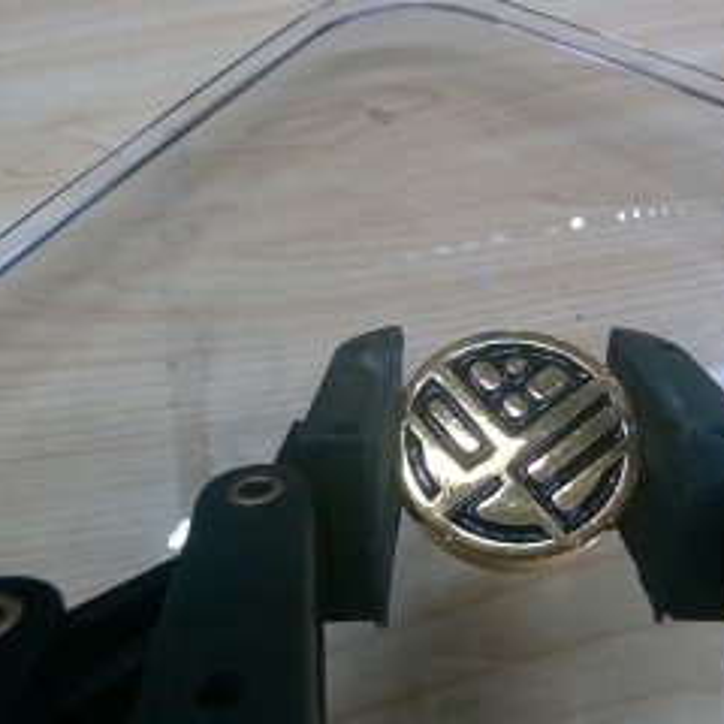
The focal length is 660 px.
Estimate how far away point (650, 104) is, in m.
0.20
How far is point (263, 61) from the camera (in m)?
0.22
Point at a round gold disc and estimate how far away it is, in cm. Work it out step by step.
Location: (517, 444)
Endpoints: (396, 450), (635, 450)
Span in pixels = 635 − 396 = 239 px
Physical span ≈ 3.1 cm
Depth = focal length × physical span ÷ span in pixels = 660 × 3.1 ÷ 239 = 8.6 cm
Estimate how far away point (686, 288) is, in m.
0.17
